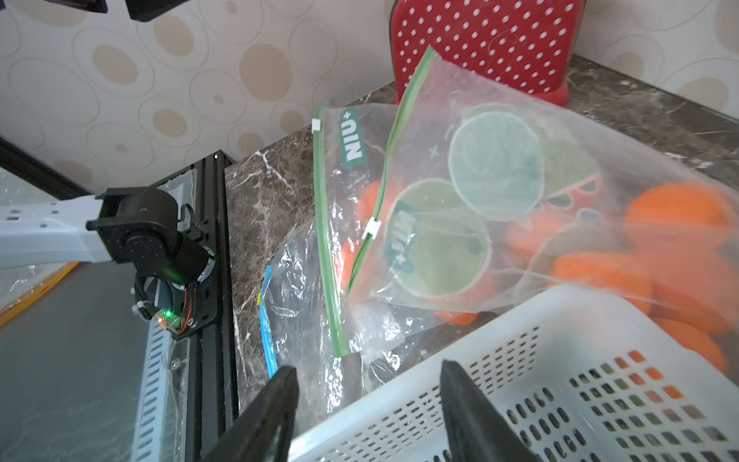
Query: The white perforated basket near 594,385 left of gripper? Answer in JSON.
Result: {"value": false}
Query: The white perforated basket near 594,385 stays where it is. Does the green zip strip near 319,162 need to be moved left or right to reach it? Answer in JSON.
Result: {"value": "right"}
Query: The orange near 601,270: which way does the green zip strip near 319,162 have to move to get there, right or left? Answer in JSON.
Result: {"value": "right"}
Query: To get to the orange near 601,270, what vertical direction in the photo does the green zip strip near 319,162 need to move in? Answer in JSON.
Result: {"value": "down"}
